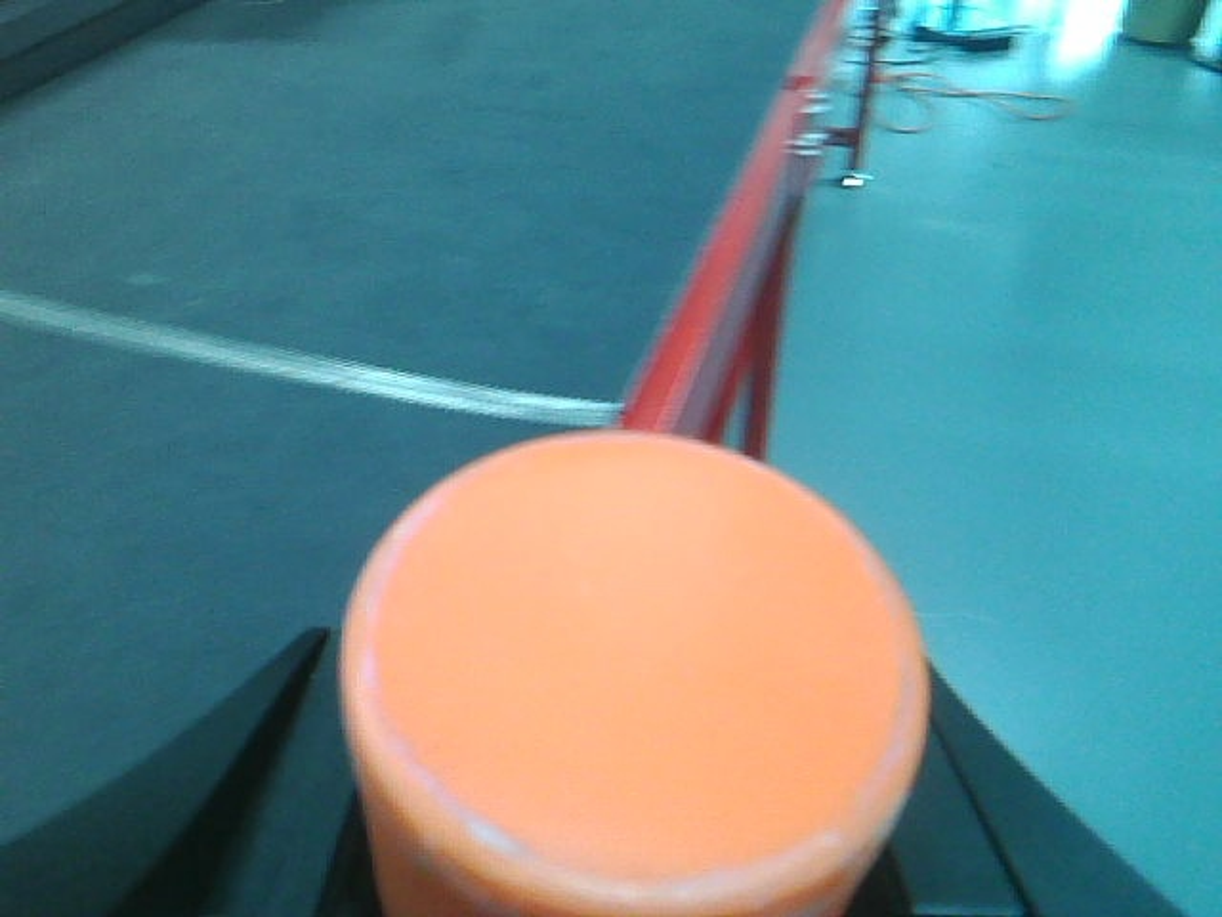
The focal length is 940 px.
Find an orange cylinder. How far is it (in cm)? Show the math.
Pixel: (631, 633)
Endpoints: (338, 673), (927, 673)
Span in the image = 927 - 338 = 589 px
Physical span: about 4.9 cm
Depth = focal length * physical span / span in the image = 940 * 4.9 / 589 = 7.8 cm
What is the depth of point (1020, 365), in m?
2.19
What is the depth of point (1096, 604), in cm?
165.6
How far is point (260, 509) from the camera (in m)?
0.55
